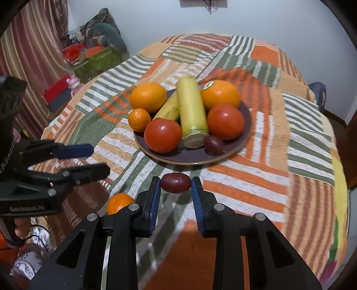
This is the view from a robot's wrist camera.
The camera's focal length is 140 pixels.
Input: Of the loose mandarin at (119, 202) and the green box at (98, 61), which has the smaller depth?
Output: The closer one is the loose mandarin.
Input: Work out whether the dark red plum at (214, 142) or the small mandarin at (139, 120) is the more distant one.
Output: The small mandarin lies farther out.
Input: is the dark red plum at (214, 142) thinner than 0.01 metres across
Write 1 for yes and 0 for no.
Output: 0
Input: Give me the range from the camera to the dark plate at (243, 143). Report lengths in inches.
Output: I'd say 6.3 inches.
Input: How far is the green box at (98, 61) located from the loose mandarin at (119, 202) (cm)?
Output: Looks like 153.4 centimetres.
